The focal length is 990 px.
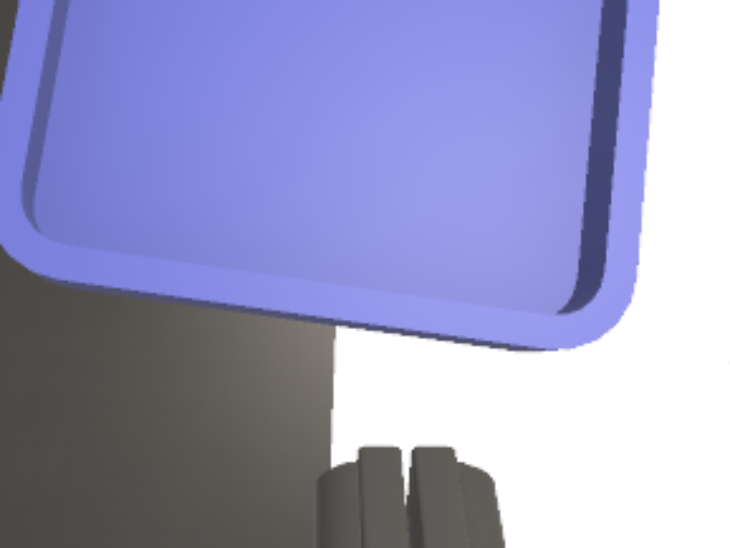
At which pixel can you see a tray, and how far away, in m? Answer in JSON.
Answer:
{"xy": [344, 39], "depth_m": 0.237}

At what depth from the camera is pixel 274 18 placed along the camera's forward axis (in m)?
0.235

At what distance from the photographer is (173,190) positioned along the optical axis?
0.227 metres

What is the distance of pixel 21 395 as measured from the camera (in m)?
0.219

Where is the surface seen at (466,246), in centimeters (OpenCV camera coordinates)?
(2.4, -0.7, 23.7)

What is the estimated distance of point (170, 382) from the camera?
0.225m

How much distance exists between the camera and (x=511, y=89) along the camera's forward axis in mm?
243

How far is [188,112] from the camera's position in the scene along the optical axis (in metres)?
0.229

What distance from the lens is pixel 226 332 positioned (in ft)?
0.749

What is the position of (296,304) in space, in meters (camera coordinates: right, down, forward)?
(-0.015, 0.006, 0.212)

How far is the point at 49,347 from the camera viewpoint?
22.1 cm
